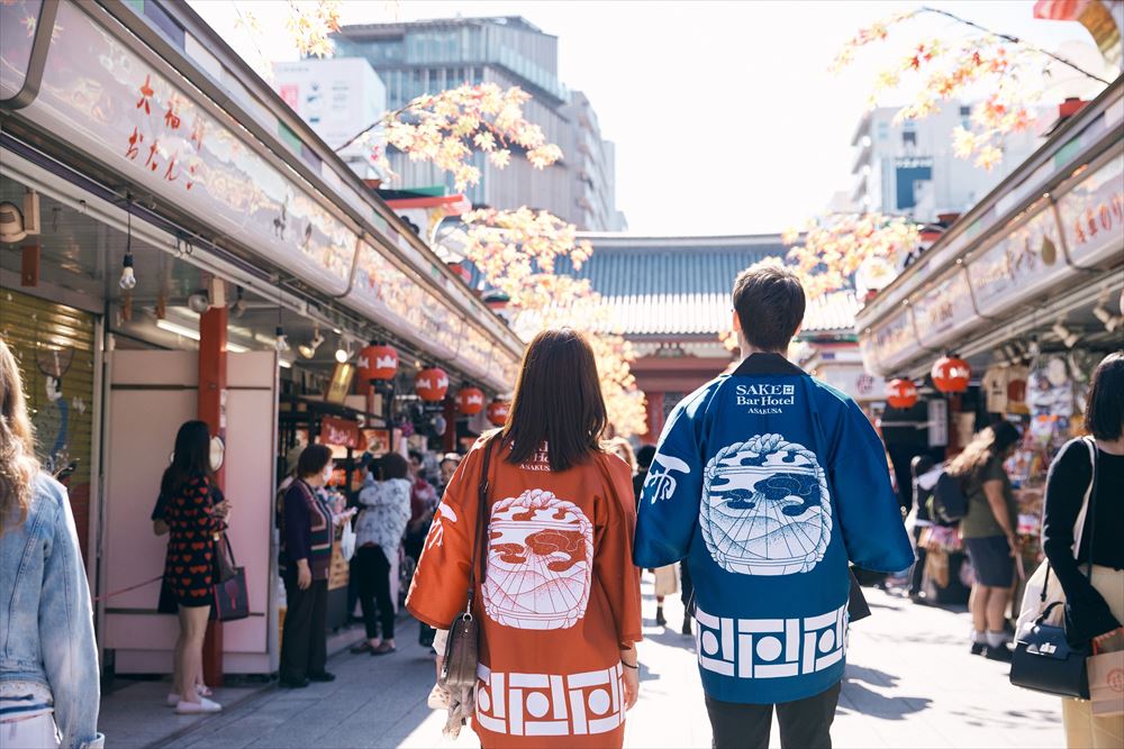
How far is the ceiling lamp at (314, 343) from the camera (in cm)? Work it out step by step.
Edges: (322, 334), (300, 356)
Actual span ≈ 27.7 cm
Span in the image = sqrt((322 - 300)^2 + (356 - 334)^2) = 31 px
Focal length ≈ 1060 px
Depth = focal length * actual span / span in the image = 1060 * 27.7 / 31 = 947.2 cm
